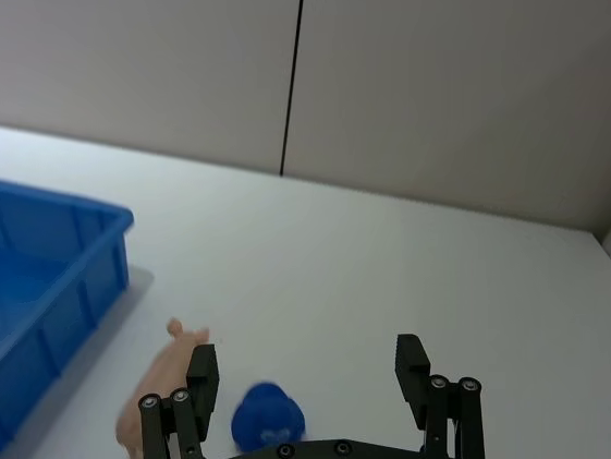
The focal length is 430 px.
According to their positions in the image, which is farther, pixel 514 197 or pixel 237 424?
pixel 514 197

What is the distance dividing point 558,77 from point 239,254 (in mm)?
399

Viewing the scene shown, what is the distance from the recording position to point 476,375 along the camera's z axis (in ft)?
1.165

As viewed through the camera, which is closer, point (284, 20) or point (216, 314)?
point (216, 314)

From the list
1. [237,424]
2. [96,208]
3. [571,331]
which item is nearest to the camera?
[237,424]

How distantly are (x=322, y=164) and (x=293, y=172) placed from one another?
43 millimetres

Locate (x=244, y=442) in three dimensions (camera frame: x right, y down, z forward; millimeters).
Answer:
(-39, 134, 265)

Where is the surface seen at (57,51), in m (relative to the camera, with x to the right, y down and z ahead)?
(-0.320, -0.229, 0.547)

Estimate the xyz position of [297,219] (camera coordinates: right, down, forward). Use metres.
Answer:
(-0.009, -0.011, 0.508)

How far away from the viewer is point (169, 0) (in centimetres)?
49.4

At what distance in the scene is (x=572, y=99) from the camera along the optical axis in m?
0.492

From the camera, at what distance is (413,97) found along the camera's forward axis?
0.518 m

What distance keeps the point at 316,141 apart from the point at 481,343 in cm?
31.9

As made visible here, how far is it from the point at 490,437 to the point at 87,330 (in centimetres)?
31.4

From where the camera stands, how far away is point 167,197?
0.511m

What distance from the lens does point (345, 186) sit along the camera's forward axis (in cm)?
59.8

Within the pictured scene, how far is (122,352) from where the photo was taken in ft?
1.059

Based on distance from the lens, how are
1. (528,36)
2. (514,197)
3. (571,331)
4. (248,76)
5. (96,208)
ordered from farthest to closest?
(514,197)
(248,76)
(528,36)
(571,331)
(96,208)

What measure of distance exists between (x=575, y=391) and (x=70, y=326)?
15.80 inches

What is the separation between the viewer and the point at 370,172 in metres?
0.582

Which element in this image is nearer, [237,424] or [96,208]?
[237,424]

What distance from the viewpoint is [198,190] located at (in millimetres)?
534

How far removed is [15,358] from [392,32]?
1.516 feet
